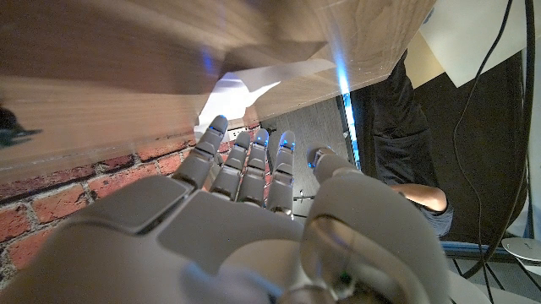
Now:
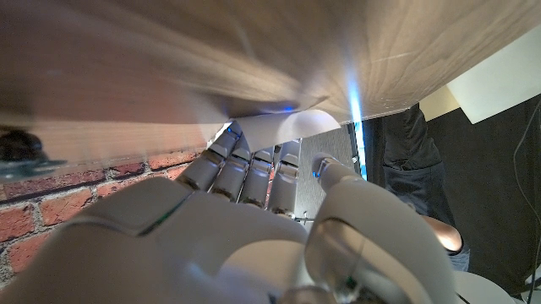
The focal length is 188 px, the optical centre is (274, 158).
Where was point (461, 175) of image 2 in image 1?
[445, 137]
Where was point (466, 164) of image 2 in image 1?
[450, 126]
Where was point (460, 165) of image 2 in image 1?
[445, 128]
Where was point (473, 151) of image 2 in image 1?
[458, 113]
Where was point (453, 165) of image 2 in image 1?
[438, 128]
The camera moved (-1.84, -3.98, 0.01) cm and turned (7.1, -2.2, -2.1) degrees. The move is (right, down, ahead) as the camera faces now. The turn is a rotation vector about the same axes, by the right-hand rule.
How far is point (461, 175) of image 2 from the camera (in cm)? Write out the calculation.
Same point in image 1: (445, 137)
Lens distortion: small
With the camera's turn undone = (445, 137) rotated by (-7.1, 2.2, 2.1) degrees = (458, 167)
Shift in y = 167 - 175 = -8 px, too small to triangulate
Estimated depth ≈ 152.2 cm
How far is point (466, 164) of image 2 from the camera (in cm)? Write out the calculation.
Same point in image 1: (450, 126)
Lens distortion: small
With the camera's turn undone = (450, 126) rotated by (-7.1, 2.2, 2.1) degrees = (463, 156)
Shift in y = 156 - 164 = -8 px, too small to triangulate
Estimated depth ≈ 149.8 cm
